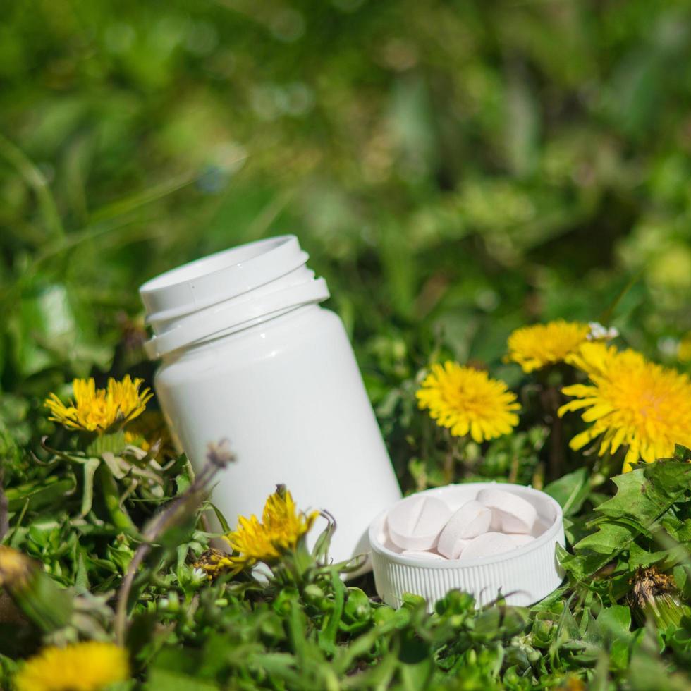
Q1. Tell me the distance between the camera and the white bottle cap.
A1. 25.4 centimeters

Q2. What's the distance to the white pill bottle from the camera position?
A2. 26.5 centimeters

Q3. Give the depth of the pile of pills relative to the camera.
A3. 26.2 centimeters

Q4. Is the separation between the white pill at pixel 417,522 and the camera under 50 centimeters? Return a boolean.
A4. True

